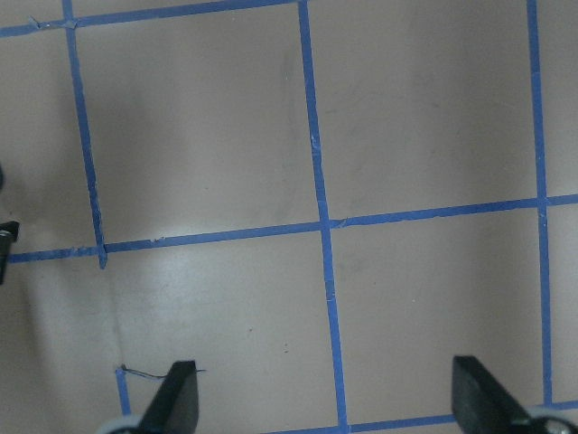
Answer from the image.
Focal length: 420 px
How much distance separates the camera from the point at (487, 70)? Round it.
44 cm
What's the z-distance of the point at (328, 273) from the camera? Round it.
47 cm
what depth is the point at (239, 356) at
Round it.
48 cm
